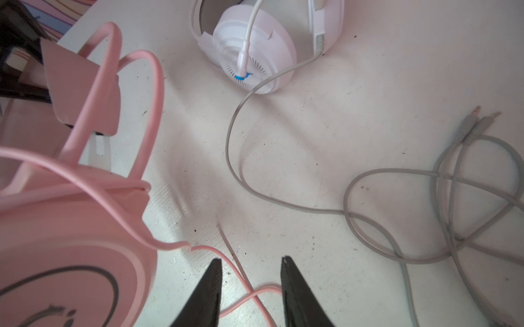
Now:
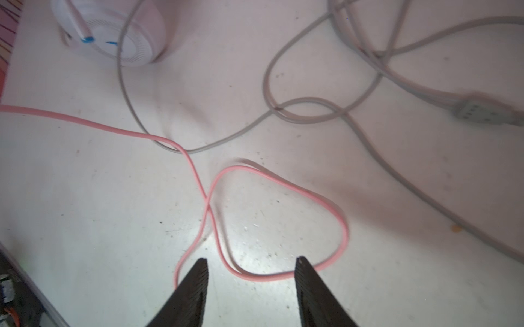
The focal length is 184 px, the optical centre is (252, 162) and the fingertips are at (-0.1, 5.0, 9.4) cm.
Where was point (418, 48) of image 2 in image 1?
[490, 256]
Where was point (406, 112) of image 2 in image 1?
[452, 298]
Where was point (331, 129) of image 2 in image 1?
[386, 264]
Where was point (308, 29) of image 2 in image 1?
[409, 171]
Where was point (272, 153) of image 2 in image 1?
[325, 246]
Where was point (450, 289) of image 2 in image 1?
out of view
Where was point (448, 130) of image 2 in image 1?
out of view
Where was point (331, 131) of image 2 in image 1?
[384, 266]
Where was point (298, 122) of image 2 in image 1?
[361, 238]
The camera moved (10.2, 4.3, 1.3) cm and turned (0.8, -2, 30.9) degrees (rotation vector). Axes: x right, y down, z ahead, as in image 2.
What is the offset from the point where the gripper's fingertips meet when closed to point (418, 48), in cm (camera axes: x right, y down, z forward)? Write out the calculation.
In image 1: (490, 256)
Lens distortion: small
With the camera's turn undone = (490, 256) rotated by (-0.8, 2, -30.9) degrees = (525, 119)
Disparity in x = 525 − 418 = 107 px
Pixels from centre = 525 − 252 = 273 px
Depth = (focal length × move right − pixels from centre × move ahead) ÷ disparity = (184 × 10.2 − 273 × 1.3) ÷ 107 = (1876.8 − 354.9) ÷ 107 = 1521.9 ÷ 107 = 14.2 cm
Right of the camera ≈ 12.9 cm
Down from the camera ≈ -8.3 cm
From the fingertips = (right, down, depth) − fingertips = (12.9, -8.3, 14.2) − (-0.1, 5.0, 9.4) = (13.0, -13.3, 4.8) cm
Between the fingers? no
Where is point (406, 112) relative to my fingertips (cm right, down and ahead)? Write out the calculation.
In image 1: (452, 298)
Lens distortion: small
With the camera's turn undone = (452, 298) rotated by (-0.8, 2, -30.9) degrees = (513, 177)
Disparity in x = 513 − 406 = 107 px
Pixels from centre = 513 − 252 = 261 px
Depth = (focal length × move right − pixels from centre × move ahead) ÷ disparity = (184 × 10.2 − 261 × 1.3) ÷ 107 = (1876.8 − 339.3) ÷ 107 = 1537.5 ÷ 107 = 14.4 cm
Right of the camera ≈ 12.2 cm
Down from the camera ≈ -3.7 cm
From the fingertips = (right, down, depth) − fingertips = (12.2, -3.7, 14.4) − (-0.1, 5.0, 9.4) = (12.3, -8.7, 5.0) cm
Between the fingers? no
